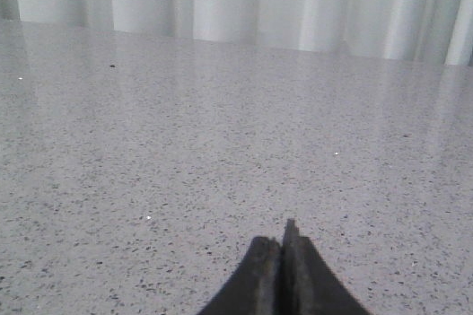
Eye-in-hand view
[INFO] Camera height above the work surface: 5.8 inches
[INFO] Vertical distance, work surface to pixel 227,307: 3.5 inches
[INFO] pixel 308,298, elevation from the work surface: 3.5 inches
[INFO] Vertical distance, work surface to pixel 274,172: 0.0 inches
